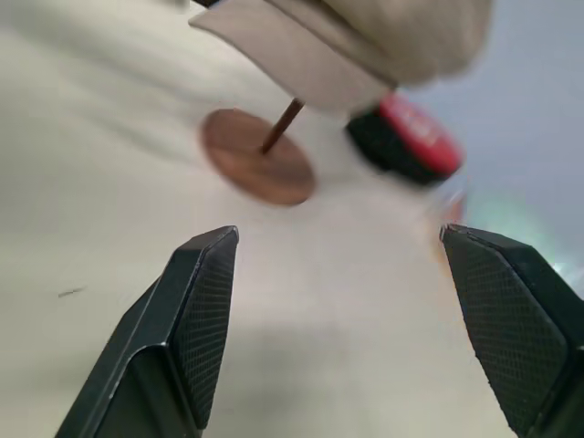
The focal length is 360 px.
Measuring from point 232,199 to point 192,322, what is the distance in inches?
11.07

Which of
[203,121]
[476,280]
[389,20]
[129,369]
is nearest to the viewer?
[129,369]

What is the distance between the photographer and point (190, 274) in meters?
0.069

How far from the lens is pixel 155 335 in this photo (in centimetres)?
5.9

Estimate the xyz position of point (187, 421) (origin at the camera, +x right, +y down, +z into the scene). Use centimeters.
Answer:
(-1.9, 3.8, 6.7)

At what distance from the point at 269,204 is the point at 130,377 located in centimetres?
31.6

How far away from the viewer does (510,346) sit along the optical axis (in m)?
0.070

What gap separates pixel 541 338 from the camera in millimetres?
61

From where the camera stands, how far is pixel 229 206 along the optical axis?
33.5cm

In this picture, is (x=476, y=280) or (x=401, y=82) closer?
(x=476, y=280)

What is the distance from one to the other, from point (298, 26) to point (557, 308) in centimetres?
26.7

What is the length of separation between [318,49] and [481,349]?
252 millimetres

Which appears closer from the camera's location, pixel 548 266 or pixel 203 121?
pixel 548 266

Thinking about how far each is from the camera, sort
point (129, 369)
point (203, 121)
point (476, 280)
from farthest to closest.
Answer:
point (203, 121), point (476, 280), point (129, 369)

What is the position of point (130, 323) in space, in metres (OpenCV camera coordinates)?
(-0.027, 0.018, 0.062)

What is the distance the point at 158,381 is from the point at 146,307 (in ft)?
0.041

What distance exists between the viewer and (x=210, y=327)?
7.6 cm

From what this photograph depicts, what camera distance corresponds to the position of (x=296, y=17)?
0.268 metres

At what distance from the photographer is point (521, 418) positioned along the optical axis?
68mm

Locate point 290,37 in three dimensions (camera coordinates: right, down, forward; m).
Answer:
(0.002, -0.133, 0.267)

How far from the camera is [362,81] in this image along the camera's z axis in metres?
0.298

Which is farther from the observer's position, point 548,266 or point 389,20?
point 389,20
